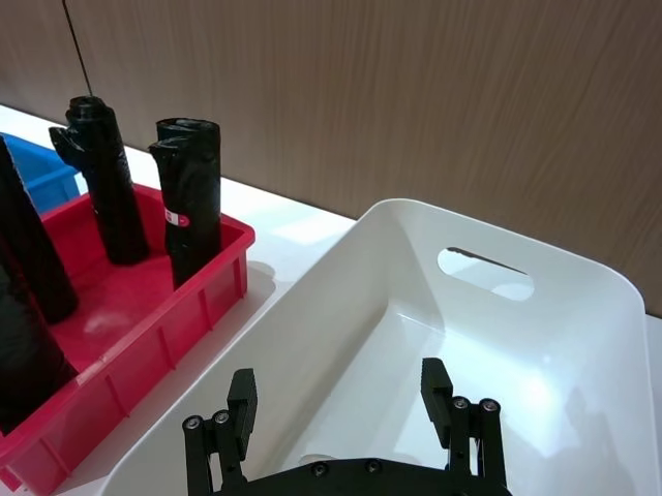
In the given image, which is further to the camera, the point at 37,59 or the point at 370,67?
the point at 37,59

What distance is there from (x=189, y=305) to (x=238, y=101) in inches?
11.38

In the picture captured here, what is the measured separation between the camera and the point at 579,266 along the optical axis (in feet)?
0.976

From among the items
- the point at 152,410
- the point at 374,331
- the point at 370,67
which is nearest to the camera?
the point at 152,410

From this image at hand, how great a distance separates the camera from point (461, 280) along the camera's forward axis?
1.155 ft

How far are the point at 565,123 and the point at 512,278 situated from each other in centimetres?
16.9

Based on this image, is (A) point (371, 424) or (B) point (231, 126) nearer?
(A) point (371, 424)

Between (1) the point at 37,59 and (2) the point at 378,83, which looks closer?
(2) the point at 378,83

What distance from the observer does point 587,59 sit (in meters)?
0.325

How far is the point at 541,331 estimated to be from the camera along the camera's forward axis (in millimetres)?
332

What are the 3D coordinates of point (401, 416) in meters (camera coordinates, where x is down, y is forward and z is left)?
(0.130, 0.312, -0.056)

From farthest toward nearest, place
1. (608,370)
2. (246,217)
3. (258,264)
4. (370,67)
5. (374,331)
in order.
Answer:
(246,217) → (258,264) → (370,67) → (374,331) → (608,370)

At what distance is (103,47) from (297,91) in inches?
11.76

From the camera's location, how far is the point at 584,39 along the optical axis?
319 mm

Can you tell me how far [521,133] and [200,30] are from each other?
37.1 cm

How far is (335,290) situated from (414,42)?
0.245 m

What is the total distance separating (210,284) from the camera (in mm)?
336

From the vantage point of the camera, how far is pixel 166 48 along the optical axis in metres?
0.502

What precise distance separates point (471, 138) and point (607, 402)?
25.5 cm

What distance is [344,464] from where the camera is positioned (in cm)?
11.3

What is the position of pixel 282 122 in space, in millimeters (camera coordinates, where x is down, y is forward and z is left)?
(-152, 489, 56)

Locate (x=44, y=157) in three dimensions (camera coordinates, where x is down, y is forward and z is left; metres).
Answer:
(-0.101, 0.447, 0.315)

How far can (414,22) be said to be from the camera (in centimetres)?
36.6
